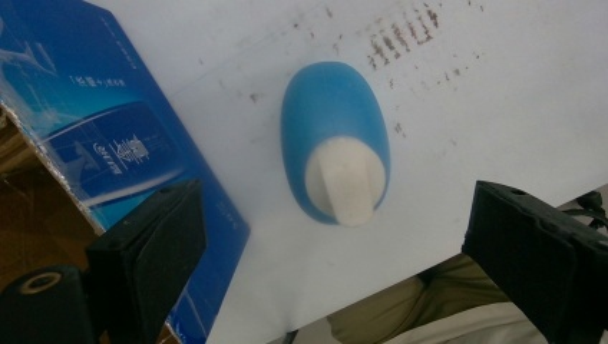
Q1. What's the actual width across the white cap in centimeters? Digits only.
A1. 3.2

Q2. Which one is deeper in the image, the blue carton or the white cap?
A2. blue carton

